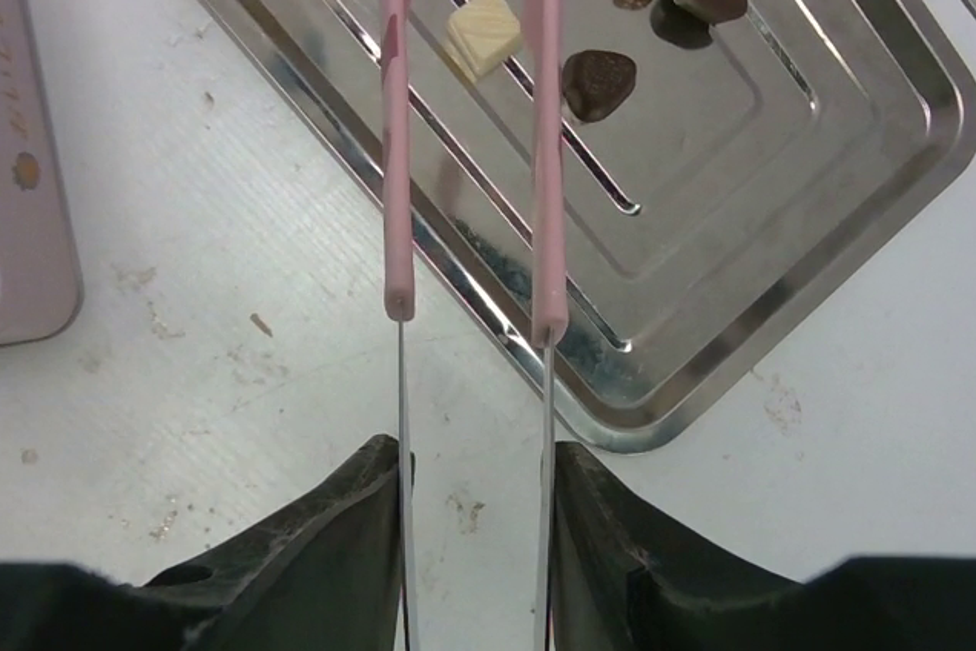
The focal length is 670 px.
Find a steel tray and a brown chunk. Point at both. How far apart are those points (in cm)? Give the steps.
Steel tray: pixel (792, 131), depth ≈ 31.7 cm
Brown chunk: pixel (599, 77), depth ≈ 28.9 cm
Gap in the image plane ≈ 9.9 cm
Depth gap = 31.7 - 28.9 = 2.8 cm
Total distance = √(gap in the image plane² + depth gap²) = √(9.9² + 2.8²) = 10.3 cm
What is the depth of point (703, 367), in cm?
31.2
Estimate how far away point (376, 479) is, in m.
0.11
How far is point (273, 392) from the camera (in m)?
0.29
